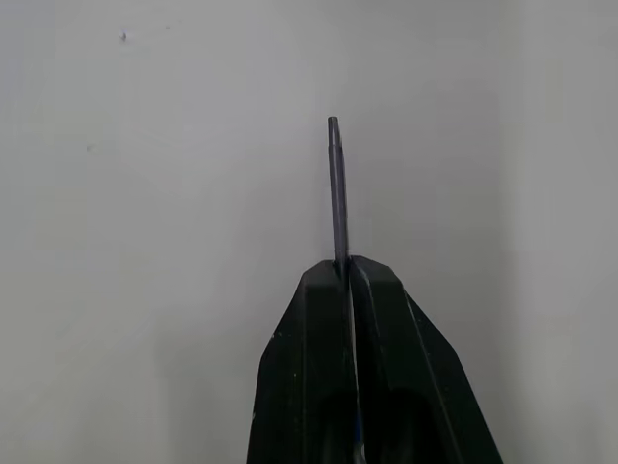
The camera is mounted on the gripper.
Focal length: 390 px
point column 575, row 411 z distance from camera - 10.8cm.
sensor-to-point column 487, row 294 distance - 10.8cm.
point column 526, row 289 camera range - 10.9cm.
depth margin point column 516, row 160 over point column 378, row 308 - 4.0cm.
